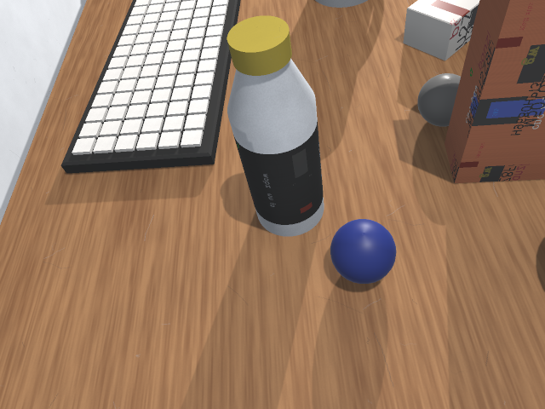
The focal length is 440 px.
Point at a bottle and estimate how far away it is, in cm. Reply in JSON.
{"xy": [275, 127], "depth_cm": 22.6}
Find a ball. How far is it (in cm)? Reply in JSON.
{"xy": [363, 251], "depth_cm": 25.1}
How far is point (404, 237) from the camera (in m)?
0.294
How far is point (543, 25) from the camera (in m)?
0.214
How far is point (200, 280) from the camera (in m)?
0.297
